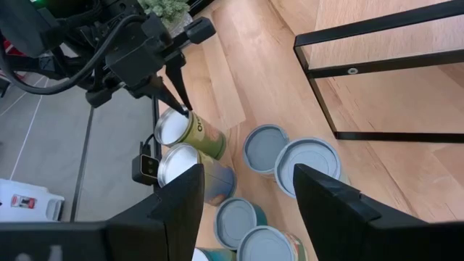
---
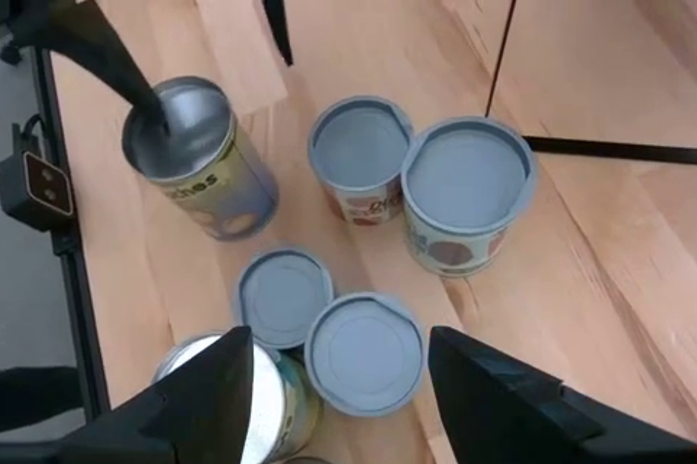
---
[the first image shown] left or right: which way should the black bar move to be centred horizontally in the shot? Left
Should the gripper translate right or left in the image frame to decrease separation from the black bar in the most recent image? Left
